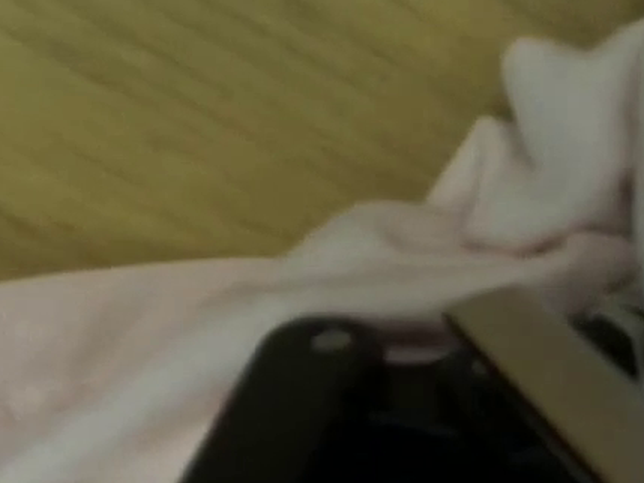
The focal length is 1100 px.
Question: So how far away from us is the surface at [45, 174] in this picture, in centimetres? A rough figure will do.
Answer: 16 centimetres

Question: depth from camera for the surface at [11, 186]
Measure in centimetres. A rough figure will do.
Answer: 16 centimetres

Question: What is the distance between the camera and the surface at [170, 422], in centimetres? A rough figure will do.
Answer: 15 centimetres

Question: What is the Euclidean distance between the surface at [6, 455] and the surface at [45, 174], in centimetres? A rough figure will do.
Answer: 4 centimetres

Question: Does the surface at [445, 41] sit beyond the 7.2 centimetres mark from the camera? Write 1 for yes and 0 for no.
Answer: 1

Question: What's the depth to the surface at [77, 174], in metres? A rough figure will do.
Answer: 0.16 metres

